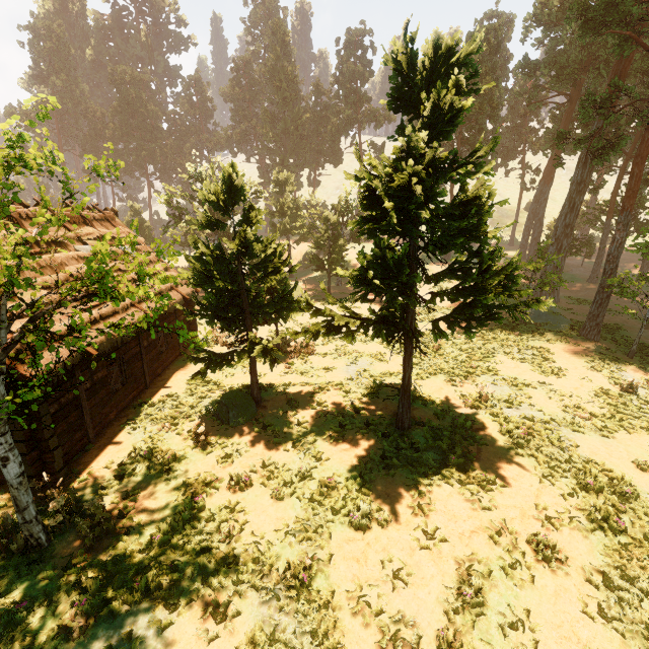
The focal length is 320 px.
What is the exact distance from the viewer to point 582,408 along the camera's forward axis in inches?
504

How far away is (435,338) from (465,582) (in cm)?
586

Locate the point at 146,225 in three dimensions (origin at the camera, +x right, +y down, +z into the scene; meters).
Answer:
(-24.34, -13.52, 44.38)

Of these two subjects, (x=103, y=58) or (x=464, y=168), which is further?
(x=103, y=58)

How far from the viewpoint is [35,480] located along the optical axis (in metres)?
9.13

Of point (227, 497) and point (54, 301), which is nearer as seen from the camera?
point (227, 497)

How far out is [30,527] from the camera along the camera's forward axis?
7605 millimetres

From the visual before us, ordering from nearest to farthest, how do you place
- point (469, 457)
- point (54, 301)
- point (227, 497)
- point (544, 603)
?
point (544, 603), point (227, 497), point (469, 457), point (54, 301)

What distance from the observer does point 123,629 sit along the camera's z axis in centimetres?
639

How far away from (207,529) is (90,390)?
6675 millimetres

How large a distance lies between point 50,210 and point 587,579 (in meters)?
21.4

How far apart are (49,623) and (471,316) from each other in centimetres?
1187

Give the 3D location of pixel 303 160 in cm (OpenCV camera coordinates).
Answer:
(-360, -2833, 5612)

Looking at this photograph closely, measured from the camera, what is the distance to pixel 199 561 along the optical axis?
7559 millimetres

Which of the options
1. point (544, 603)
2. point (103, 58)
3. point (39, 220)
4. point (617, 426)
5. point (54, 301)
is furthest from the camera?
point (103, 58)

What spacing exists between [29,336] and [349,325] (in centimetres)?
756

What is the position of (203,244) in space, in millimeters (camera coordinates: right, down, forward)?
(-3854, -2532, 10320)

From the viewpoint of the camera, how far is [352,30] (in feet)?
159

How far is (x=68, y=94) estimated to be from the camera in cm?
5662

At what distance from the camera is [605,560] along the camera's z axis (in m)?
7.45

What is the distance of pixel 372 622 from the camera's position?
6492 millimetres

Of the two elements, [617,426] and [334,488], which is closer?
[334,488]

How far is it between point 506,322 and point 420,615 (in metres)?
20.8
